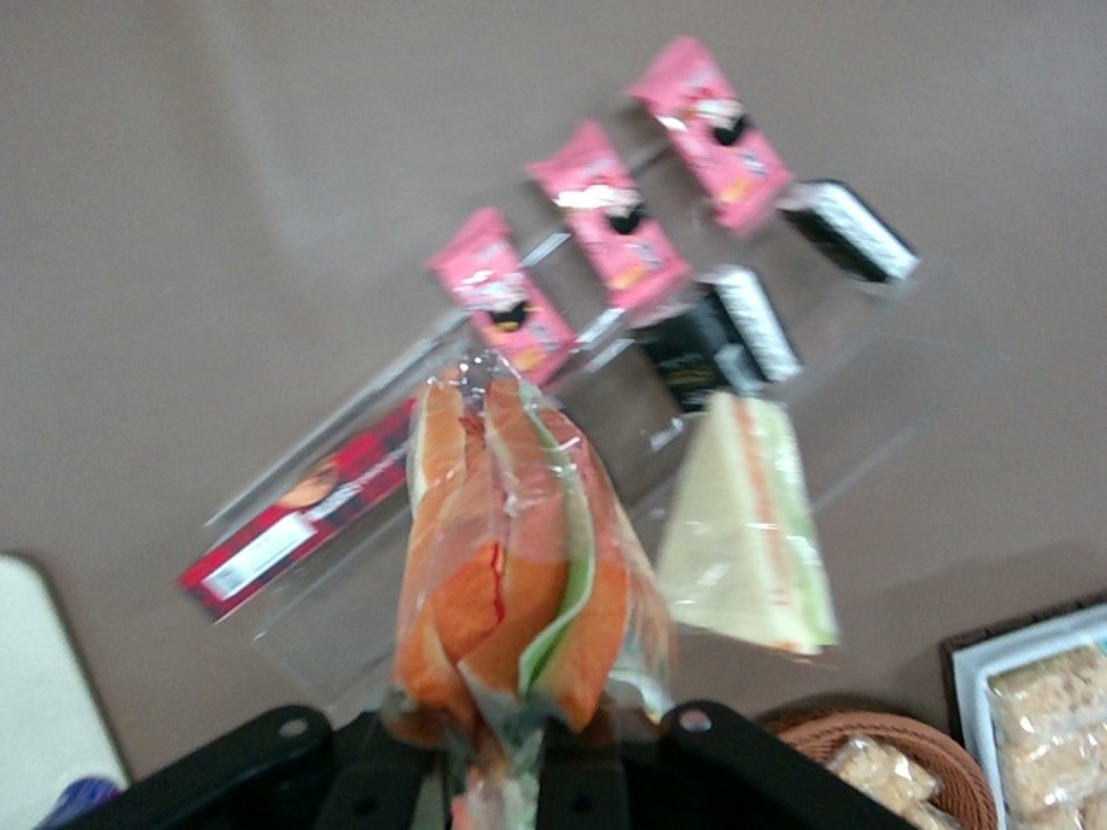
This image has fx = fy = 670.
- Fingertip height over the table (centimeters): 39.7
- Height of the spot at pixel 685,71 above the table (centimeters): 6.6
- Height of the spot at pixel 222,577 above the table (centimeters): 11.3
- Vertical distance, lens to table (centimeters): 53.9
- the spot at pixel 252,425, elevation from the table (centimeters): 0.0
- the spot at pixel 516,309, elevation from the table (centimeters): 6.8
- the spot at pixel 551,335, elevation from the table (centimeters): 6.6
